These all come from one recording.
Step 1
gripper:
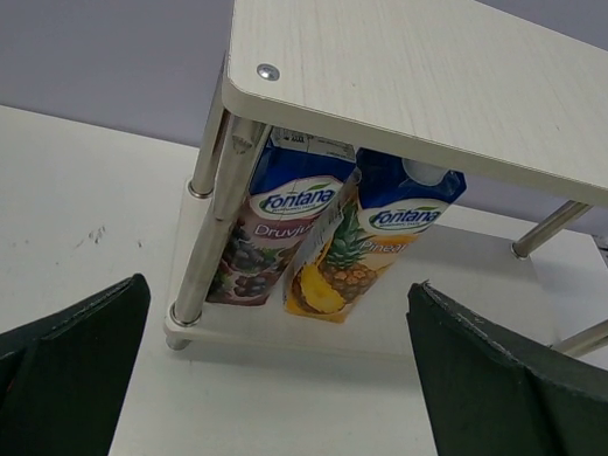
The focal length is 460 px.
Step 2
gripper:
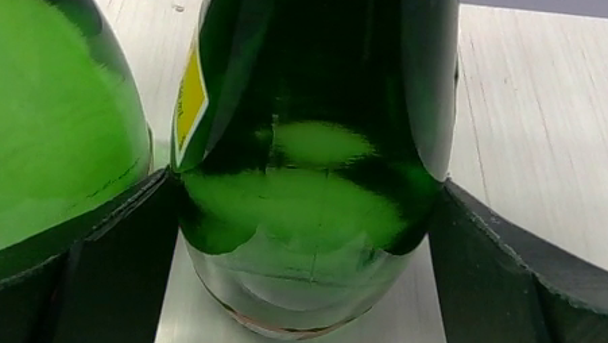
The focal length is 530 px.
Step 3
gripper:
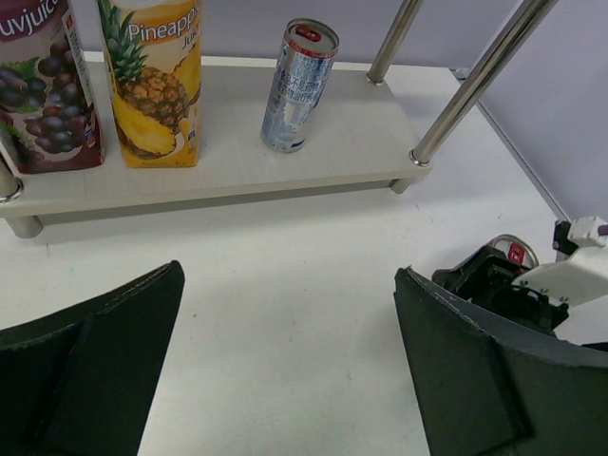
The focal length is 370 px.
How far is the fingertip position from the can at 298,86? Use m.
0.262 meters

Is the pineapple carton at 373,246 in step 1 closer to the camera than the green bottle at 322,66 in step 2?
no

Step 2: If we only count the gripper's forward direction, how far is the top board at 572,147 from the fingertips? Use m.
0.064 meters

